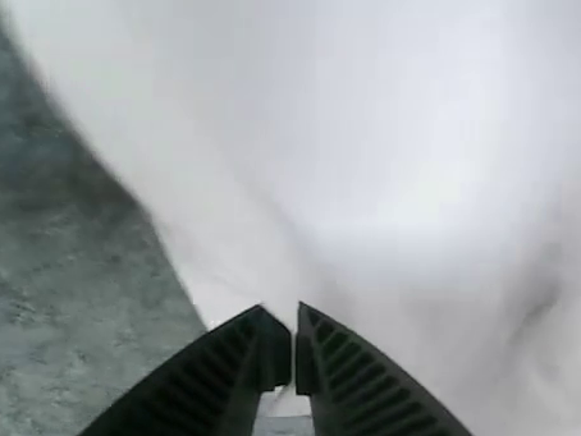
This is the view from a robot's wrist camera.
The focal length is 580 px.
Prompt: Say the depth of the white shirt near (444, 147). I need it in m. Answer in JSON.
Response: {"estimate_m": 0.114}

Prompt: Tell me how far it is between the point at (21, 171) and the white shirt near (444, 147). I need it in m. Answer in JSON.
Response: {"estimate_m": 0.091}

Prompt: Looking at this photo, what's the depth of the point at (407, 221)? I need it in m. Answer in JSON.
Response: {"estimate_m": 0.125}

